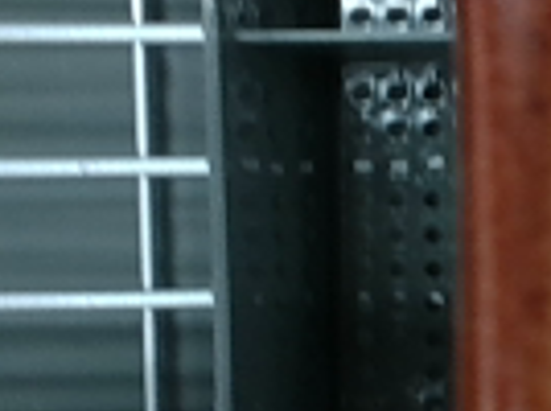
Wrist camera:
Which one is closer to the lens, the surface at <80, 34> or the surface at <256, 256>, in this image?

The surface at <256, 256>.

Camera-to-perforated grey utensil bin located at <376, 166> range?

Roughly 28.2 cm.

In this picture, how far from the camera is the surface at <314, 256>?

Roughly 25.7 cm.

Would you say the surface at <211, 88> or the surface at <405, 154> is farther from the camera?

The surface at <405, 154>.

Need depth of the surface at <117, 376> from the camera.

Roughly 31.0 cm.

Camera distance of the surface at <417, 47>?

Roughly 20.7 cm.

Using depth, how far is the perforated grey utensil bin located at <376, 166> from the surface at <314, 256>?

Roughly 3.5 cm.

